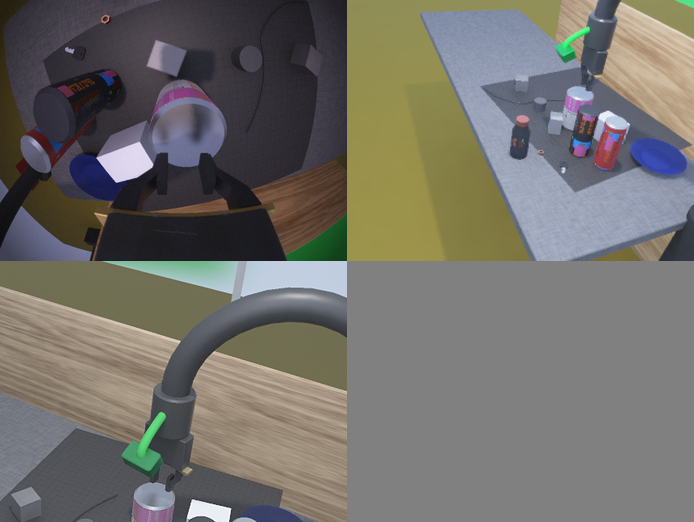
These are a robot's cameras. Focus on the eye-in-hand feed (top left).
Question: The nut near (104, 18) relative to the end effector axis, up/down, as seen from the wrist camera?
Answer: Looks like 14.9 cm up.

Question: tool tip to the block near (127, 153), distance please
Answer: About 10.0 cm straight-line.

Question: Measure the gap from the fingertips to the key near (77, 52).
Answer: 22.7 cm from the fingertips.

Question: Give me the side offset to the nut near (104, 18), measured from the fingertips.
Answer: Around 11.1 cm to the left.

Question: Current distance from fingertips to the cylinder near (247, 58)?
Answer: It measures 15.9 cm.

Question: Ignoring left-right and up-down, how far ahead of the fingers along the gripper's pointing direction is the nut near (104, 18)?
Answer: Estimated 12.3 cm.

